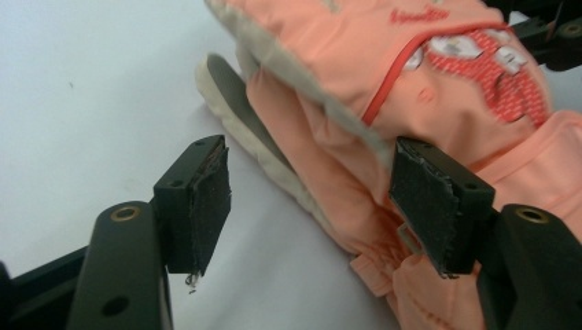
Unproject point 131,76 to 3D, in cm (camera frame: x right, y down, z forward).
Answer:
(-11.0, -6.1, 20.4)

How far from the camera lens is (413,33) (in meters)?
0.114

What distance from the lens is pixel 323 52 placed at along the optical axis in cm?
10.1

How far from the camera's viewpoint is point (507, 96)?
9.5 centimetres

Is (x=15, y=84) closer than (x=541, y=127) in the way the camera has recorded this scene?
No

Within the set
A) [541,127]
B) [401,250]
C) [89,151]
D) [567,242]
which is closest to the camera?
[567,242]

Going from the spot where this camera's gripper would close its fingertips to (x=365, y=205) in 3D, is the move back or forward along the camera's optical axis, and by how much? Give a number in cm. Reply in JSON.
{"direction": "forward", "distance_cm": 3.8}

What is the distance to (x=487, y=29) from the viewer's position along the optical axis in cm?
10.4

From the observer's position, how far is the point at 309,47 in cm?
10.4

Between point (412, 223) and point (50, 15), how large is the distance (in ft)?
0.900

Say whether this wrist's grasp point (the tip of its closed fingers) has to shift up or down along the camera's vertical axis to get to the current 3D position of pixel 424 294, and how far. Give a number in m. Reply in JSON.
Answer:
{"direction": "down", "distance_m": 0.045}

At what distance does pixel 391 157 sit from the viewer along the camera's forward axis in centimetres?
10.9

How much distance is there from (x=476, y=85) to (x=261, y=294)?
13.8 centimetres

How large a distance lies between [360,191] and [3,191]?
0.189 metres

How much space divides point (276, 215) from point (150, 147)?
0.291ft

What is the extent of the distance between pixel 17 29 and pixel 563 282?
11.95 inches

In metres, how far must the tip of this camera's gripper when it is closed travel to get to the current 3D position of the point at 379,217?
0.057

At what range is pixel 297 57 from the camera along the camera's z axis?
10.4 centimetres

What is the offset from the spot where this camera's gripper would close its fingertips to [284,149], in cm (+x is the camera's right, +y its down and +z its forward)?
(-1.3, -1.1, 5.1)

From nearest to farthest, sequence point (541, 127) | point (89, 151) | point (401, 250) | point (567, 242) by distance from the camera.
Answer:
point (567, 242)
point (541, 127)
point (401, 250)
point (89, 151)

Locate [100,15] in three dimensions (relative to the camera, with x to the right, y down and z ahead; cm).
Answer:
(-14.3, -11.2, 22.2)

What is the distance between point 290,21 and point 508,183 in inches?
3.65

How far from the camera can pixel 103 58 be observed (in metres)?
0.207

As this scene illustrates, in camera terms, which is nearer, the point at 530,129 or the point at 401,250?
the point at 530,129

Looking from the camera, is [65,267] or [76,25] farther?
[76,25]

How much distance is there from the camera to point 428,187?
0.277 feet

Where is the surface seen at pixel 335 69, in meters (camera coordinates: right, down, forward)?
(0.015, -0.032, 0.100)
